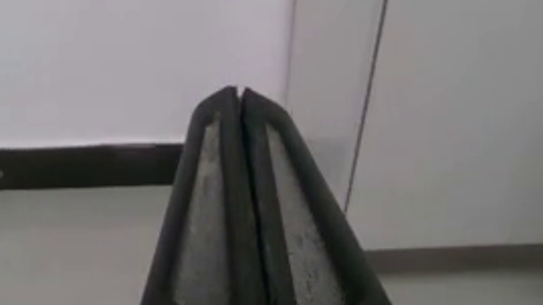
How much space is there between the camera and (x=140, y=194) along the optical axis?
0.973 meters

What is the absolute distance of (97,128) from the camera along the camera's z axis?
0.928 m

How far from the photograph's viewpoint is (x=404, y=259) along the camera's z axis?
3.058ft

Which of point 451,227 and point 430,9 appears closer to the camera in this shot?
point 430,9

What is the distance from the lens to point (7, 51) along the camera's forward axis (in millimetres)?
834

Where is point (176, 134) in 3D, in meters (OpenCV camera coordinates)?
(-0.141, -0.027, 0.937)

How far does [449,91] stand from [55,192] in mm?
593

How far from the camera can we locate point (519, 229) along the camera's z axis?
80.2cm

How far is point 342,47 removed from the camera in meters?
0.623

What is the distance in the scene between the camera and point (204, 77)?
0.909m

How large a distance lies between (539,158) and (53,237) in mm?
626

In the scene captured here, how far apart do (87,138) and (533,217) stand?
59.1cm

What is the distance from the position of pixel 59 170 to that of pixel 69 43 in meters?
0.204

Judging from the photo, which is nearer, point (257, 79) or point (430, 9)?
point (430, 9)

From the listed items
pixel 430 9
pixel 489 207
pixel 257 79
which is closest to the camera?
pixel 430 9

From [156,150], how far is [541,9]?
1.799ft

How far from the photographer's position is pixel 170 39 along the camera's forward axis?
0.869m

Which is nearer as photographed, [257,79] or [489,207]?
[489,207]

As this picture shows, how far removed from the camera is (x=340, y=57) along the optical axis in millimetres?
630

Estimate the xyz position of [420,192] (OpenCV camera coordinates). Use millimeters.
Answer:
(155, 42, 729)

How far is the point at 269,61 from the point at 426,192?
0.301 meters

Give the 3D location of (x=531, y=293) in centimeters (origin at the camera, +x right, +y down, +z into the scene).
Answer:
(34.3, 18.9, 93.3)

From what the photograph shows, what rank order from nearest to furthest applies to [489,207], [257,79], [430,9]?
[430,9], [489,207], [257,79]
